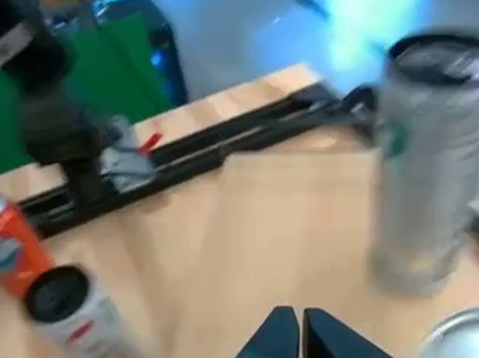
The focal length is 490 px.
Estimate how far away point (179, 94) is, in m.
1.980
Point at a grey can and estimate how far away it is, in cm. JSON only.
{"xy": [445, 66], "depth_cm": 22.0}
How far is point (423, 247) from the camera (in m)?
0.281
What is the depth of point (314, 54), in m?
2.656
